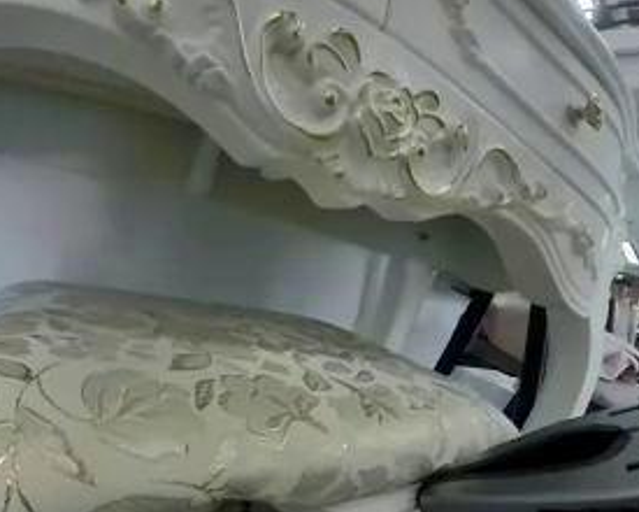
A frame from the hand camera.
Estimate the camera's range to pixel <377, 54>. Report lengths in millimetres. About 165mm.
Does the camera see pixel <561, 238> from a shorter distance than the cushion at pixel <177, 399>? No
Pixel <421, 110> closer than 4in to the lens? No
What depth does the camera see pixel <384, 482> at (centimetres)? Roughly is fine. Pixel <384, 482> sits about 13cm away.
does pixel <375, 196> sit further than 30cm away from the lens No
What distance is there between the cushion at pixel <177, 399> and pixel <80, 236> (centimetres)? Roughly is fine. 44cm
